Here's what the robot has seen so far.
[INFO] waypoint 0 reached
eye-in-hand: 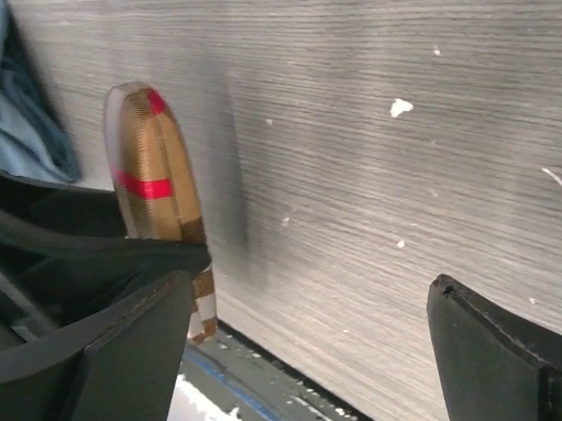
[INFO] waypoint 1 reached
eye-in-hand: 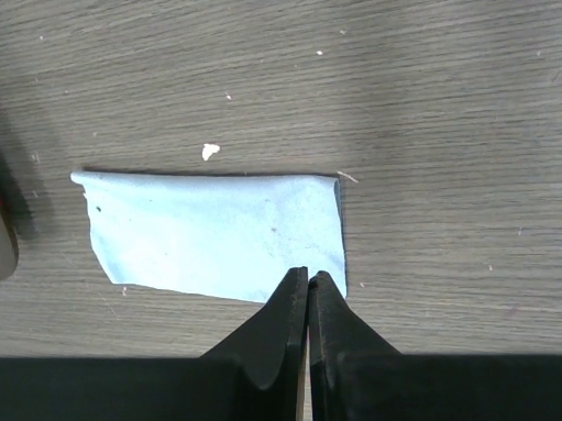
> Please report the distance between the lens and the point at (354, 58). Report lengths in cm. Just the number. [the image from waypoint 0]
19.9
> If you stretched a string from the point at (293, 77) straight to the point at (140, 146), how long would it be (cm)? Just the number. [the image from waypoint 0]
7.8
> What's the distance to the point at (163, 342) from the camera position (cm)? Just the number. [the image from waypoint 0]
12.4
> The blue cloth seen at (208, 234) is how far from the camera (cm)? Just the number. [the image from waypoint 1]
23.5
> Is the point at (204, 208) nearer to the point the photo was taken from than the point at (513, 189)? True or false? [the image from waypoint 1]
false
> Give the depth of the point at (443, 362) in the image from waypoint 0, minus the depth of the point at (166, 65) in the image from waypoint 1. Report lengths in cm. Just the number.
-8.7
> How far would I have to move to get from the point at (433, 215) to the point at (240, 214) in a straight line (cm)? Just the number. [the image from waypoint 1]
8.7
